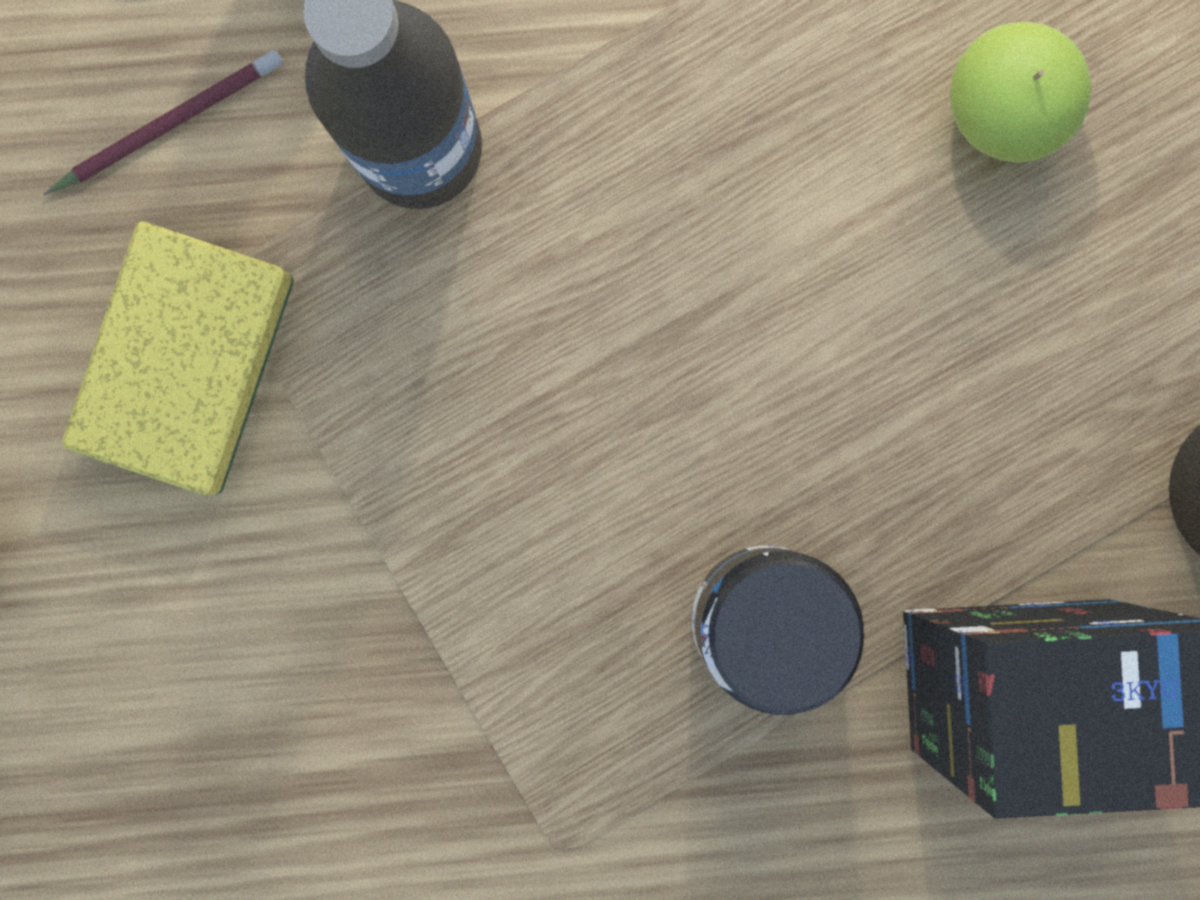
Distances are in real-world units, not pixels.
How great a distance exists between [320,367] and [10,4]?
0.734 feet

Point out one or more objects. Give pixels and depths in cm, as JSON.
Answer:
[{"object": "pen", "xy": [169, 120], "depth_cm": 82.4}, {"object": "bottle", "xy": [392, 98], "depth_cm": 65.9}]

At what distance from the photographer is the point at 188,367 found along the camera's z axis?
0.797m

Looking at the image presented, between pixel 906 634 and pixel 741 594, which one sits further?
pixel 906 634

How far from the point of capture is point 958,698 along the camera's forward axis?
0.704m

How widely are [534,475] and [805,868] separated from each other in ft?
0.724

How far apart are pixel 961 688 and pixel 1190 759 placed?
0.090 meters

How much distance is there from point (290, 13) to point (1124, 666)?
476 millimetres

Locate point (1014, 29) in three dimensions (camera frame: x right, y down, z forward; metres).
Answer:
(0.182, -0.185, 0.784)

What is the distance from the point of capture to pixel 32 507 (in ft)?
2.714

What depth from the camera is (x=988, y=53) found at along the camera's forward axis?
782 millimetres

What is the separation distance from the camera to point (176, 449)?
79.6cm

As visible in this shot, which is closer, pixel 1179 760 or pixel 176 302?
pixel 1179 760

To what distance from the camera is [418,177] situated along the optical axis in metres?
0.752

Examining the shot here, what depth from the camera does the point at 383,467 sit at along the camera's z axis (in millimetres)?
827

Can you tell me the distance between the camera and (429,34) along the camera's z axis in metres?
0.674

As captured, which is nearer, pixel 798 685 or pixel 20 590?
pixel 798 685

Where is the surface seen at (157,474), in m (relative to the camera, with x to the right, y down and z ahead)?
(-0.198, 0.011, 0.796)
